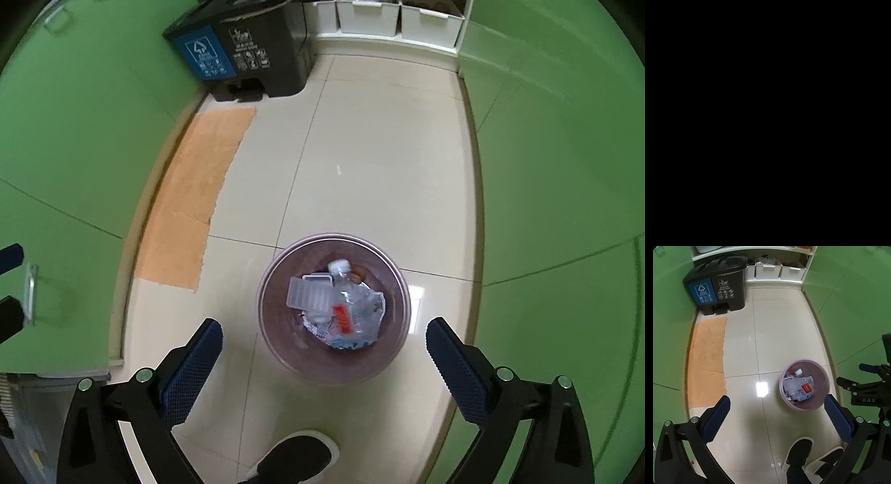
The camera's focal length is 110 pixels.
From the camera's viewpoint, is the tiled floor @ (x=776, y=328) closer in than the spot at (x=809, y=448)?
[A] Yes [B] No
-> [B]
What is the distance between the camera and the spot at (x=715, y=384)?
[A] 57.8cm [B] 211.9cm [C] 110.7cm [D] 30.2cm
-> [A]
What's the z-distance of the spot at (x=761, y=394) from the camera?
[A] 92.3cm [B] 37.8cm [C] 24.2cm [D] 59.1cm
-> [D]
